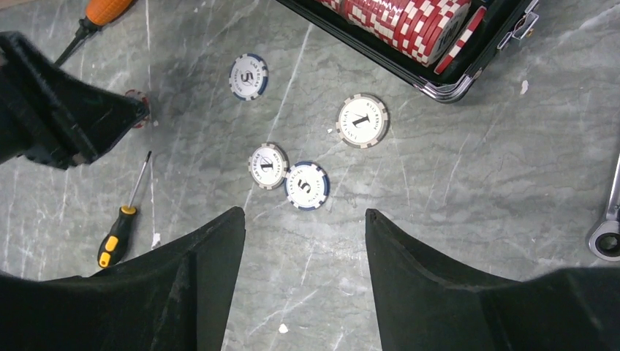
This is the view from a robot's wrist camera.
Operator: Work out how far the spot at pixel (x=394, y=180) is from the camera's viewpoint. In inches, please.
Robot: The spot at pixel (x=394, y=180) sits about 9 inches away.
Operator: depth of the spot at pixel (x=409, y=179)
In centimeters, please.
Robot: Roughly 22 centimeters from the viewpoint.
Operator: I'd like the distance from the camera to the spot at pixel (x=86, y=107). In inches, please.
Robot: It's roughly 10 inches from the lens.
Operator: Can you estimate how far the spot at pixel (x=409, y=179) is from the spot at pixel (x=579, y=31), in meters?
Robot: That's roughly 0.13 meters.
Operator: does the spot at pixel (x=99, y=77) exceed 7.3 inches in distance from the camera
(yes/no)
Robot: yes
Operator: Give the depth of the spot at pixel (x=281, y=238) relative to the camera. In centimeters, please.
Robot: 28 centimeters, roughly.
